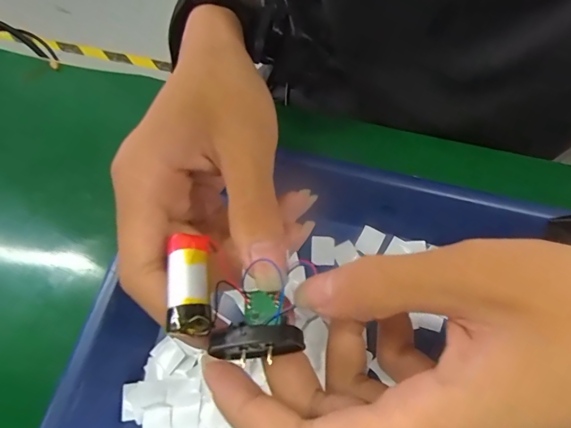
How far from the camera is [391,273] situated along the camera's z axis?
12.7 cm

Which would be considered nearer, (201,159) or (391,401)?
(391,401)

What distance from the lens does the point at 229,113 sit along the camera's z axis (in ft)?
0.56

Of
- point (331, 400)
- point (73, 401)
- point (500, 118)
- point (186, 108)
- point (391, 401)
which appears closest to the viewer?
point (391, 401)

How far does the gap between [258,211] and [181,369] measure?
5.59 inches

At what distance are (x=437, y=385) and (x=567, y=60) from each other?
0.651 feet

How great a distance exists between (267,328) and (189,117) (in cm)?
8.9

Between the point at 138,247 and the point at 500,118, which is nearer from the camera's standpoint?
the point at 138,247

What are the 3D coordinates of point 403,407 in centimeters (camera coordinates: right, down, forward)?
(3.1, 5.1, 10.7)

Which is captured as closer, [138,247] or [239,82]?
[138,247]

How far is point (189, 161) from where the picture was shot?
16.5cm

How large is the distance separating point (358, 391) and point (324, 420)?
3.9cm

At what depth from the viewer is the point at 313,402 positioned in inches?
5.55

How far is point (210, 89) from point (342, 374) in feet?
0.42

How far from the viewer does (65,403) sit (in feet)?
0.74

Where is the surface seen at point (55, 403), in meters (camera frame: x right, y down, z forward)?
(-0.120, 0.099, 0.222)

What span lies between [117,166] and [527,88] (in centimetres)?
22.7

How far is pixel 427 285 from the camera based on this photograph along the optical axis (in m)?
0.12

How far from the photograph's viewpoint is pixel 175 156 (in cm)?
16.0

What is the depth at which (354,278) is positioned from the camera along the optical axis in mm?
131

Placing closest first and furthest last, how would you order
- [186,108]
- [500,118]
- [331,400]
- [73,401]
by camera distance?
[331,400] → [186,108] → [73,401] → [500,118]

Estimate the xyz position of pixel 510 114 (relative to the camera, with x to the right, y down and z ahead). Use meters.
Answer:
(0.145, -0.065, 0.257)

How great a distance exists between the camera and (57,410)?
22.2 cm
